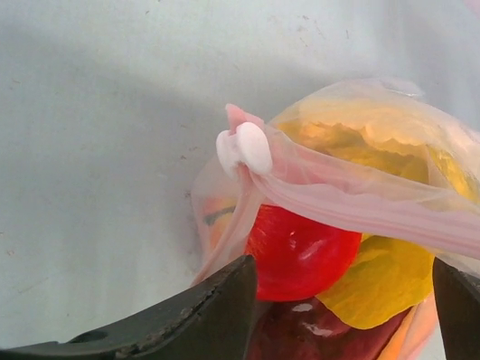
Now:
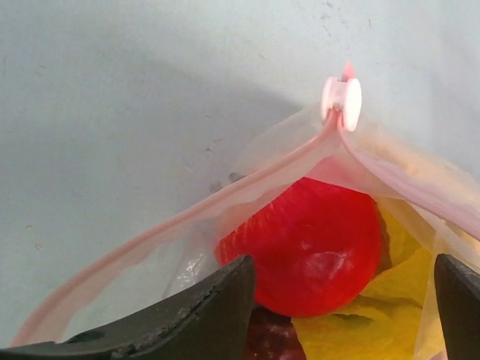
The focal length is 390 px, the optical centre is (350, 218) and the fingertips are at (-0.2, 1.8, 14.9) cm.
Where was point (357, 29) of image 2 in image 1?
[334, 40]
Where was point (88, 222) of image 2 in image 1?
[62, 229]
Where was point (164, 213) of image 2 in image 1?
[138, 217]
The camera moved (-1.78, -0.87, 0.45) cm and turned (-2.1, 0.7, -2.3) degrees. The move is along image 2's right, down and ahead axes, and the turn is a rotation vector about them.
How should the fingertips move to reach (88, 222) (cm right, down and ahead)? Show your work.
Same point in image 1: (62, 229)
Lens distortion: small
With the camera's turn undone = (62, 229) rotated by (2.1, -0.7, 2.3) degrees = (55, 203)
Disparity in x = 55 - 88 = -33 px
Pixels from centre = 55 - 350 = -295 px
Depth = (focal length * move right - pixels from centre * move ahead) / disparity = (390 * (-1.78) - (-295) * 0.45) / (-33) = (-694.2 - (-132.75)) / (-33) = -561.45 / (-33) = 17.0 cm
Right of the camera ~ -11.6 cm
Down from the camera ~ 0.2 cm
Offset = (right, down, depth) - fingertips = (-11.6, 0.2, 17.0) - (-0.2, 1.8, 14.9) = (-11.4, -1.6, 2.1) cm
Between the fingers? no
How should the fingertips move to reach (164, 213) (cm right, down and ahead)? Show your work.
Same point in image 1: (138, 217)
Lens distortion: small
With the camera's turn undone = (138, 217) rotated by (2.1, -0.7, 2.3) degrees = (132, 194)
Disparity in x = 132 - 164 = -32 px
Pixels from centre = 132 - 350 = -218 px
Depth = (focal length * move right - pixels from centre * move ahead) / disparity = (390 * (-1.78) - (-218) * 0.45) / (-32) = (-694.2 - (-98.1)) / (-32) = -596.1 / (-32) = 18.6 cm
Right of the camera = (x - centre x) * depth / focal length = (164 - 350) * 18.6 / 390 = -8.9 cm
Down from the camera = (y - centre y) * depth / focal length = (213 - 218) * 18.6 / 390 = -0.2 cm
Offset = (right, down, depth) - fingertips = (-8.9, -0.2, 18.6) - (-0.2, 1.8, 14.9) = (-8.7, -2.0, 3.7) cm
Between the fingers? no
